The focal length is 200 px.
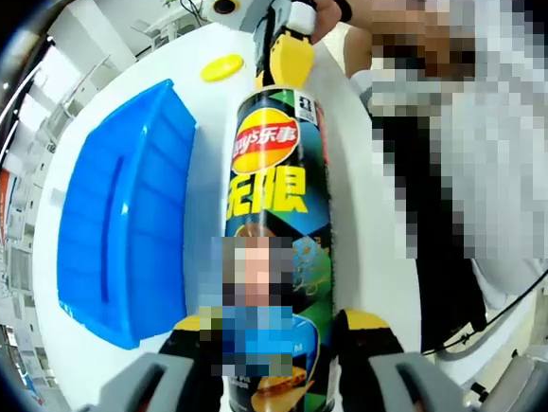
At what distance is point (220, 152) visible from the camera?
195 millimetres

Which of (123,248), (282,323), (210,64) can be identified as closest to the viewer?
(282,323)

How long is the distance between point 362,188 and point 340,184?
2.0 centimetres

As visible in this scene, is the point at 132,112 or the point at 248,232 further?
the point at 132,112

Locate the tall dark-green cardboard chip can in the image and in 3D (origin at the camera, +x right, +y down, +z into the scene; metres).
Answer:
[277,262], at (0.001, 0.023, 0.080)

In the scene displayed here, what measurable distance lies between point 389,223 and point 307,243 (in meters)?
0.095

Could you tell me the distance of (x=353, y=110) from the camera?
18.4 cm

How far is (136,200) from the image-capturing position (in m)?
0.106

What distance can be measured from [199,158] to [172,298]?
0.140 metres

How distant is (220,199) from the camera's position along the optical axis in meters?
0.177

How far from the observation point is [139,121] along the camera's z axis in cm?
18.5

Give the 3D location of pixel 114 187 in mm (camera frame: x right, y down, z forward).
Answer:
(-225, -31, 215)

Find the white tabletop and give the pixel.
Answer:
(209, 233)

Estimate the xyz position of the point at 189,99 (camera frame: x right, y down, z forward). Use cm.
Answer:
(-12.4, -15.6, 24.4)

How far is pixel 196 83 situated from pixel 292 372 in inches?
14.01

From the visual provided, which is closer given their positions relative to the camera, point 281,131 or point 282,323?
point 282,323

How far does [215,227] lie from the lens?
0.553 ft

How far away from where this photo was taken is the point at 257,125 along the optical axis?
10.7 cm

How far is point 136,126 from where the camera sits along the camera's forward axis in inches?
7.48
